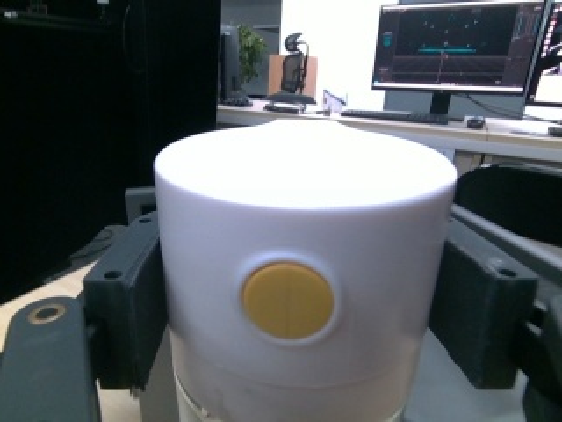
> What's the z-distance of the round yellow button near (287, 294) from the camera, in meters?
0.060 meters
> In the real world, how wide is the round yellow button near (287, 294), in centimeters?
1.4 centimeters
